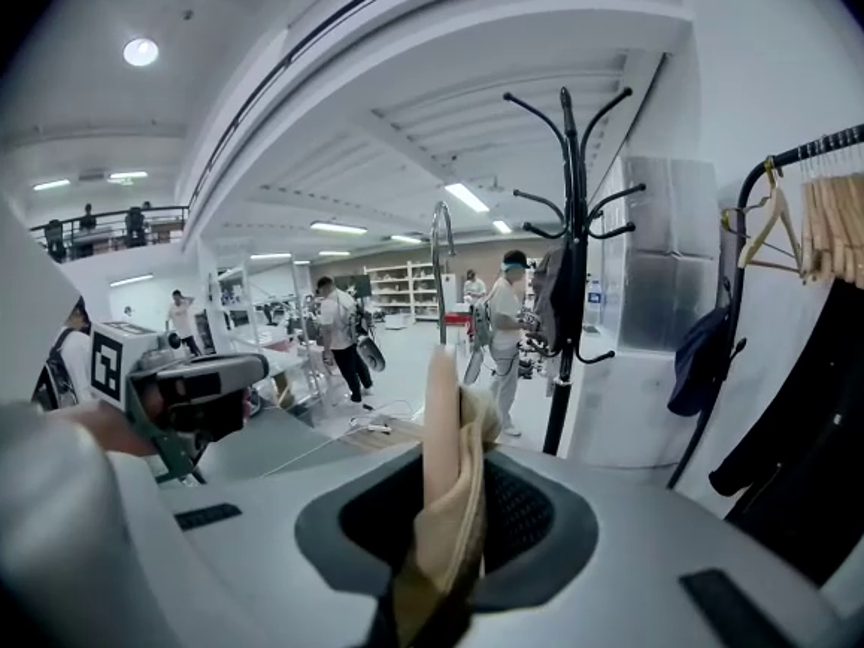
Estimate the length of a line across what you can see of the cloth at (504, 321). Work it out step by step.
Real size: about 58.6 cm
Edge pixels: (504, 278), (504, 348)
Size in the image = 348 - 278 = 70 px
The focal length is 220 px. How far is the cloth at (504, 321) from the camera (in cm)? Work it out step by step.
Distance from the camera = focal length * real size / size in the image = 220 * 58.6 / 70 = 184.2 cm
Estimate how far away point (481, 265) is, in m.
5.099
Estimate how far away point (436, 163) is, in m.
2.265
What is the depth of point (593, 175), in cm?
238.3
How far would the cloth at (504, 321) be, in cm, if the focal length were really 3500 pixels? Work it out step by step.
Distance from the camera = focal length * real size / size in the image = 3500 * 58.6 / 70 = 2930.0 cm
